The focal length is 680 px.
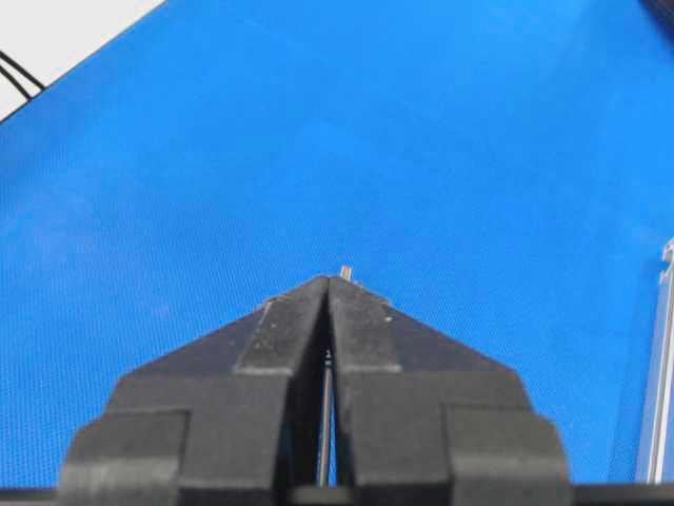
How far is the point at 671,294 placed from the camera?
12.64 inches

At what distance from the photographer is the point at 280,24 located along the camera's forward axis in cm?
39.4

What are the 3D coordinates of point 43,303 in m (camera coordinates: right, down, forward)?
(-0.104, 0.015, 0.247)

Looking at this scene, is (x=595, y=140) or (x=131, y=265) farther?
(x=595, y=140)

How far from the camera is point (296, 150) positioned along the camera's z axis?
1.085 ft

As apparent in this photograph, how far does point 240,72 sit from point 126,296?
0.502 feet

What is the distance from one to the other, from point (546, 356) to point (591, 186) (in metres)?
0.126

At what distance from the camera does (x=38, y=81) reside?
1.068ft

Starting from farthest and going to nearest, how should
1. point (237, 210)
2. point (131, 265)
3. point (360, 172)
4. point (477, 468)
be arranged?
point (360, 172), point (237, 210), point (131, 265), point (477, 468)

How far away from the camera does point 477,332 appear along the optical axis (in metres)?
0.287

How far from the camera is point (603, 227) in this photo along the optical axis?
350 mm

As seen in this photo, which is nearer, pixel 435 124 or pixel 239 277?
pixel 239 277

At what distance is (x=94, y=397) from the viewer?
0.229 meters

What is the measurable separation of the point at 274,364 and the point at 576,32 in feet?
1.519

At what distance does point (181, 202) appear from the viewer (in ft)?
0.957

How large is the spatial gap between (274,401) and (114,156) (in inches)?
9.76

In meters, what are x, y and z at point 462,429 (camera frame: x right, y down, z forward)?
(0.013, 0.017, 0.070)

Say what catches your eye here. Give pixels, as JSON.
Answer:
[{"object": "thin wire", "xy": [328, 423]}]
